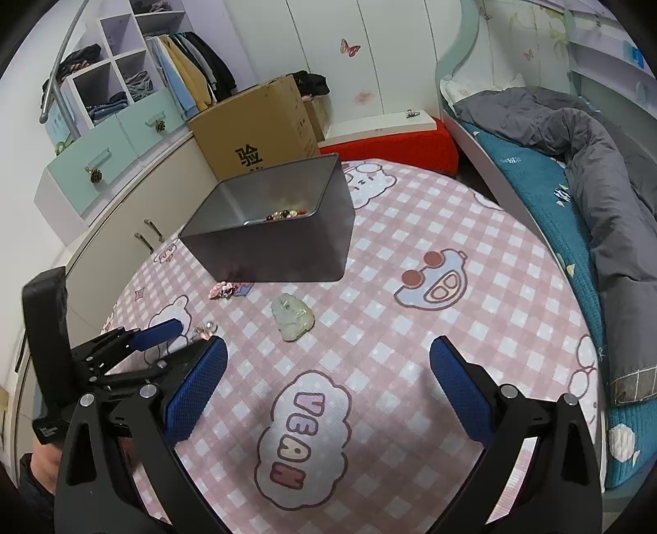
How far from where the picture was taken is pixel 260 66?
1173mm

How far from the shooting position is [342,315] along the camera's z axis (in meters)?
0.18

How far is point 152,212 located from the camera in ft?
2.45

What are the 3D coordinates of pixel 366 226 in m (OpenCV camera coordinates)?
(0.036, -0.040, 0.238)

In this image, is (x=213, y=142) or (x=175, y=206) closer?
(x=175, y=206)

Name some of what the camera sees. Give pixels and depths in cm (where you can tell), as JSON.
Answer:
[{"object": "grey duvet", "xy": [575, 164]}, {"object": "jade pendant", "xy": [292, 318], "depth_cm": 19.0}]

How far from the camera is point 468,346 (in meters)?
0.14

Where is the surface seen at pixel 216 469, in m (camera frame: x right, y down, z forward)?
(-0.078, 0.141, 0.122)

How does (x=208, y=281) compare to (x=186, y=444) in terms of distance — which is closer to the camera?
(x=186, y=444)

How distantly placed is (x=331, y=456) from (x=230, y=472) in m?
0.07

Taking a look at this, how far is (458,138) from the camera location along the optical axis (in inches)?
43.57

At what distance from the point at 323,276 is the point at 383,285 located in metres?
0.05

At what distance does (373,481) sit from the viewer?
102mm

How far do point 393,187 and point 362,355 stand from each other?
18.4cm

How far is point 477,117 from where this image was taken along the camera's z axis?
35.33 inches

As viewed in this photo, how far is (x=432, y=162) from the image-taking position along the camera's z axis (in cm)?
126.0

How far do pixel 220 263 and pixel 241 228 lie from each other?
63 millimetres

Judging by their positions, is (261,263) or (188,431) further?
(261,263)
